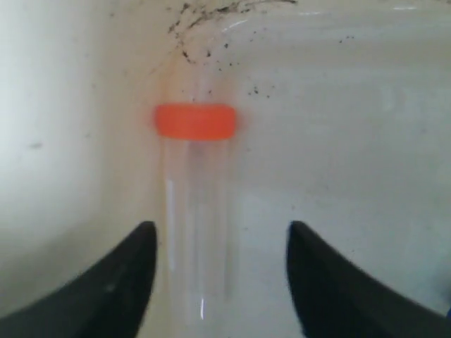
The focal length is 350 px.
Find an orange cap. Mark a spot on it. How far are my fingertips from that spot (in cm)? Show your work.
Where the fingertips would meet: pixel (222, 246), depth ≈ 12.0 cm
Orange cap: pixel (185, 121), depth ≈ 14.1 cm
Ahead = object depth - fingertip depth = 14.1 - 12.0 = 2.1 cm
Right of the fingertips ≈ -1.5 cm
Down from the fingertips ≈ -4.5 cm
Straight-line distance = sqrt(ahead^2 + right^2 + down^2) = sqrt(2.1^2 + (-1.5)^2 + (-4.5)^2) = 5.2 cm
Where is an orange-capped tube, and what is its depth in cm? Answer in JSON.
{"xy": [196, 132], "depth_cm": 14.1}
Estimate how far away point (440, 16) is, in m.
0.121
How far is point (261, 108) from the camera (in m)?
0.154
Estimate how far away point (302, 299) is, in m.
0.102
